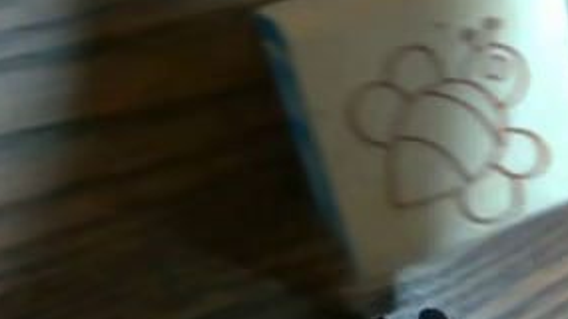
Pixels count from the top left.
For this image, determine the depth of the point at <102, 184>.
roughly 95 millimeters
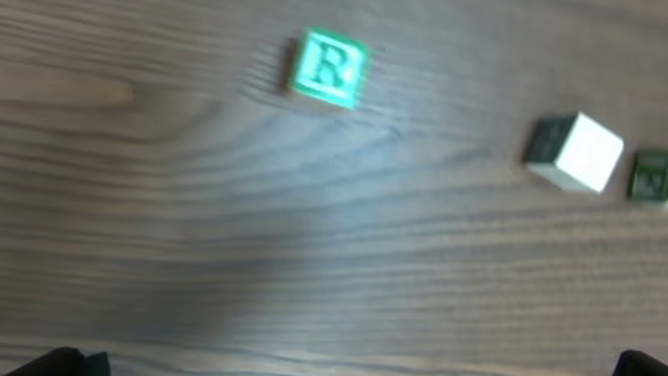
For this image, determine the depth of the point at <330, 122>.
roughly 261 millimeters
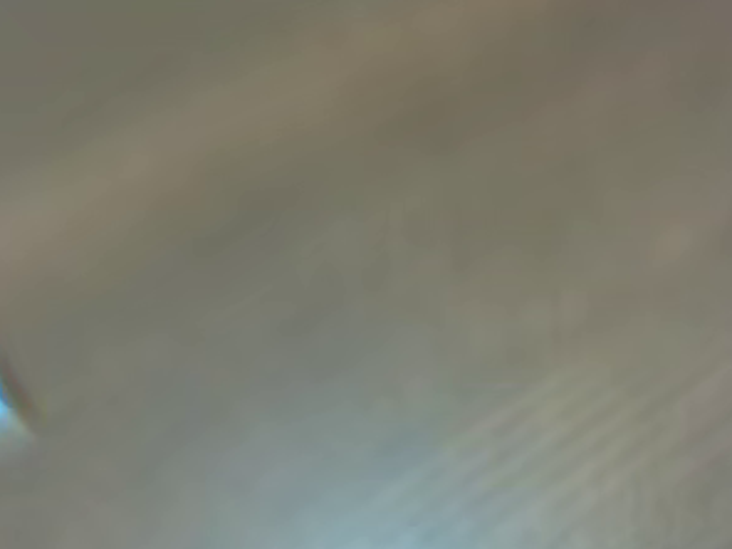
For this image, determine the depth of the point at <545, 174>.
roughly 438 millimeters
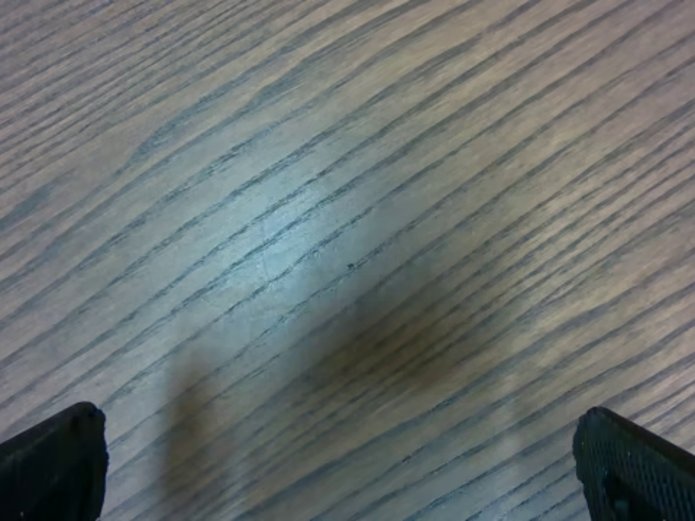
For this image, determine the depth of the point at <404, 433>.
roughly 146 millimeters
